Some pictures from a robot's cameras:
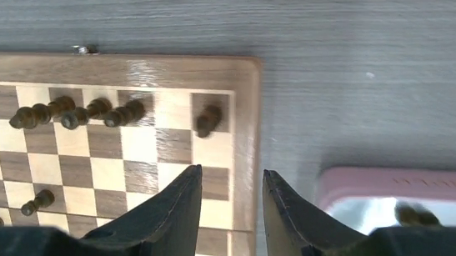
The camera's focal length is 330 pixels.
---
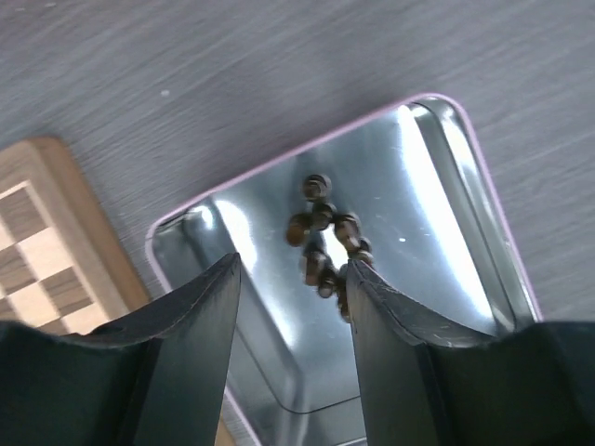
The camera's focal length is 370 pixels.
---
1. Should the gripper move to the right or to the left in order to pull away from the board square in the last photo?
Right.
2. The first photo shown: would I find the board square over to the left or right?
Left.
